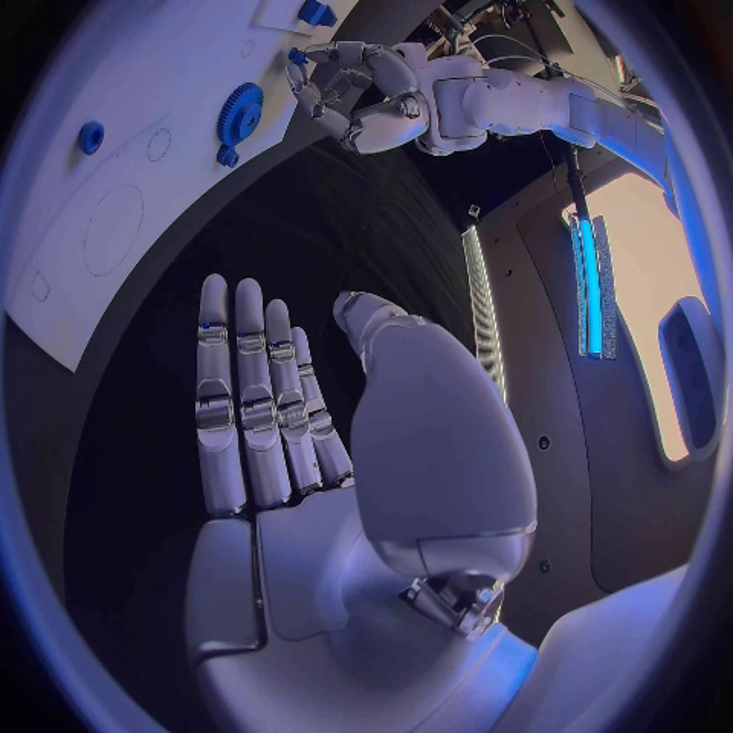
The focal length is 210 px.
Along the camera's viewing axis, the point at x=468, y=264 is 238 centimeters out.
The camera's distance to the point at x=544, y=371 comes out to 131 centimeters.
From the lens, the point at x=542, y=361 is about 134 centimeters away.
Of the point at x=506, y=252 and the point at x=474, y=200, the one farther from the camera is the point at x=474, y=200.
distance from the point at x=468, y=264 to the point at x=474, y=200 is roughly 77 centimeters
